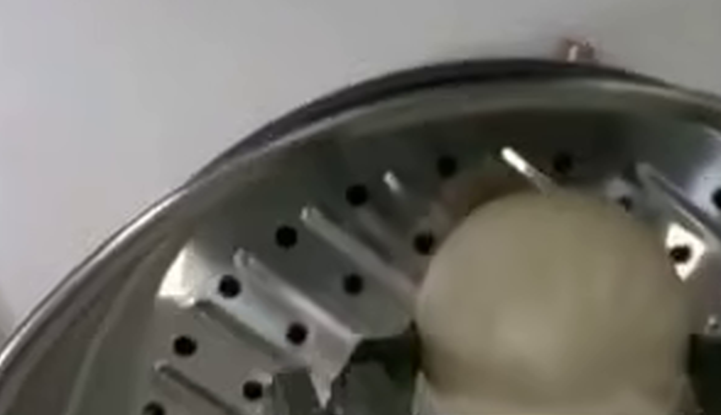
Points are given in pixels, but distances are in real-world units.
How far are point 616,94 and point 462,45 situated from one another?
216mm

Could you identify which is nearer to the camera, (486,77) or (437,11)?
(486,77)

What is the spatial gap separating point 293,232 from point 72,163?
7.31 inches

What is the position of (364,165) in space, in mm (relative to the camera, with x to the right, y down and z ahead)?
(2, -13, 243)

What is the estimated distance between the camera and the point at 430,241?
0.252 metres

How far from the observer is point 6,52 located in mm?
393

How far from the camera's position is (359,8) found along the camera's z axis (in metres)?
0.379

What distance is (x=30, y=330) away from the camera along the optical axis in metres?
0.185

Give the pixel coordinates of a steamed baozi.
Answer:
(545,303)

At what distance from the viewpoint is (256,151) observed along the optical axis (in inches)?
8.15

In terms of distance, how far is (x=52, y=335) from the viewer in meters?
0.191

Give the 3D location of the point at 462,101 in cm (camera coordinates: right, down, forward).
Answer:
(2.3, -2.3, 17.6)

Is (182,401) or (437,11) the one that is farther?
(437,11)

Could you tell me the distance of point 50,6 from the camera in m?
0.388

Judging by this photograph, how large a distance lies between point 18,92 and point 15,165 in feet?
0.111

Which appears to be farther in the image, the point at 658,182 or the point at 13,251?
the point at 13,251

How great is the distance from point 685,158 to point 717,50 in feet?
0.545

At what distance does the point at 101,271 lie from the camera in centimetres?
19.1
